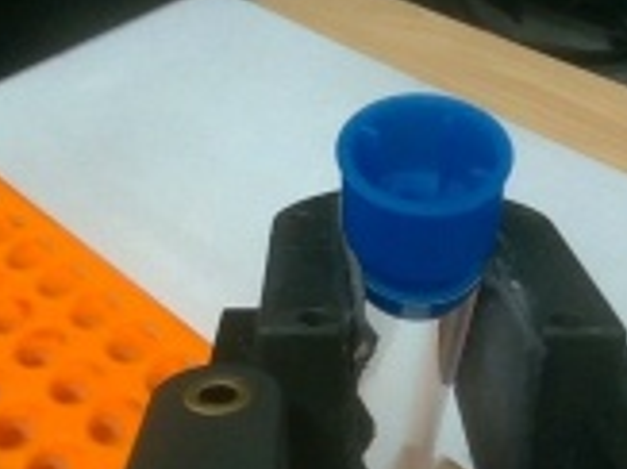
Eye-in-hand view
<question>Need depth of point <36, 90> from the camera.
(1) 40 in
(2) 5 in
(3) 20 in
(4) 10 in</question>
<answer>(3) 20 in</answer>
<question>am i right that point <532, 401> is further from camera than point <221, 148>
(1) No
(2) Yes</question>
<answer>(1) No</answer>
<question>From the camera's point of view, is point <440, 259> or point <601, 67> farther away?
(1) point <440, 259>
(2) point <601, 67></question>
<answer>(2) point <601, 67></answer>
<question>Now determine: point <528, 21> or point <313, 274>, which is farther from the camera?
(1) point <313, 274>
(2) point <528, 21></question>
<answer>(2) point <528, 21></answer>
